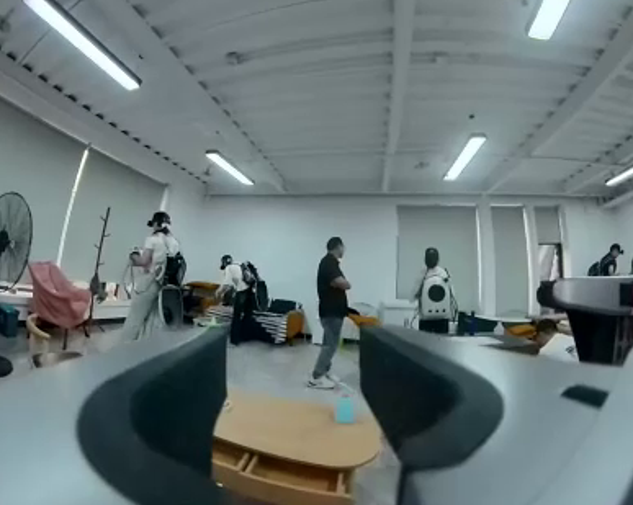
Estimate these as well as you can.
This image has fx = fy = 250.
Q: The spot at 116,156 or the spot at 399,205, farther from camera?
A: spot at 399,205
Q: What's the camera depth reading for the spot at 226,58 in m?
A: 1.57
Q: Which one is more in the foreground, the spot at 252,58 or the spot at 313,306?
A: spot at 252,58
Q: What's the camera depth reading for the spot at 329,107 in m?
A: 2.25
Q: Is the separation between the spot at 511,107 and the camera under 1 m?
A: no
Q: How far is the spot at 226,58 away from the spot at 252,58 in m?
A: 0.23
Q: Say how far the spot at 511,107 is from the spot at 313,306. (Unit: m)
A: 3.97
